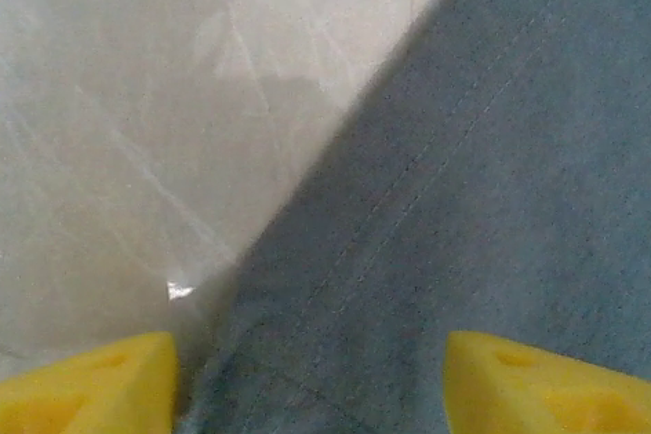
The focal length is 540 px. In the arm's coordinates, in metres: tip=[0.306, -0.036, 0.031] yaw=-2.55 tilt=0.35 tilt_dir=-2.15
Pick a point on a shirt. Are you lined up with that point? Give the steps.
Shirt: at (562, 128)
Spot straight below the gripper: (296, 335)
Error right in the picture: about 0.054 m
Error up in the picture: about 0.034 m
Picture right, in the arm's axes = (cos(yaw), sin(yaw)) = (cos(-2.55), sin(-2.55)) = (-0.830, -0.558)
Picture up, in the arm's axes = (-sin(yaw), cos(yaw)) = (0.558, -0.830)
Move = error right * picture right + error up * picture up = 0.054 * (-0.830, -0.558) + 0.034 * (0.558, -0.830) = (-0.026, -0.058) m
Goal = tip + move = (0.306, -0.036) + (-0.026, -0.058) = (0.280, -0.094) m
Length of the move = sqrt((-0.026)^2 + (-0.058)^2) = 0.064 m
Lined up (within 0.02 m)? 0.064 >= 0.02, so no
